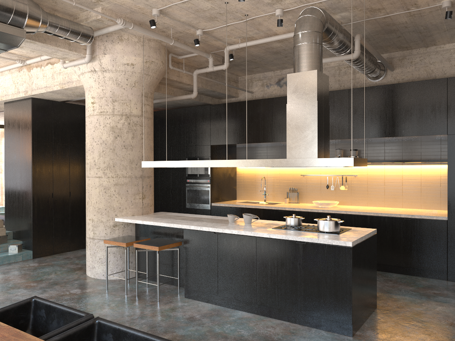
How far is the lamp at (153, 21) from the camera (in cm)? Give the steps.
Opposite edges: (157, 8), (152, 28)
Actual size ≈ 27.5 cm
Apparent size = √((157 - 152)² + (28 - 8)²) = 21 px
Focal length ≈ 390 px
Depth = focal length × actual size / apparent size = 390 × 27.5 / 21 = 510.7 cm
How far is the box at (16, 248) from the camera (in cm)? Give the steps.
Opposite edges: (8, 248), (22, 248)
Actual size ≈ 25.7 cm
Apparent size = 22 - 8 = 14 px
Depth = focal length × actual size / apparent size = 390 × 25.7 / 14 = 715.9 cm
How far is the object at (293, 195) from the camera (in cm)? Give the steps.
Opposite edges: (293, 187), (293, 203)
Actual size ≈ 32.7 cm
Apparent size = 203 - 187 = 16 px
Depth = focal length × actual size / apparent size = 390 × 32.7 / 16 = 797.1 cm
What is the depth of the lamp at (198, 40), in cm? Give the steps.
Opposite edges: (200, 29), (196, 46)
Actual size ≈ 27.7 cm
Apparent size = √((200 - 196)² + (46 - 29)²) = 17 px
Depth = focal length × actual size / apparent size = 390 × 27.7 / 17 = 635.5 cm
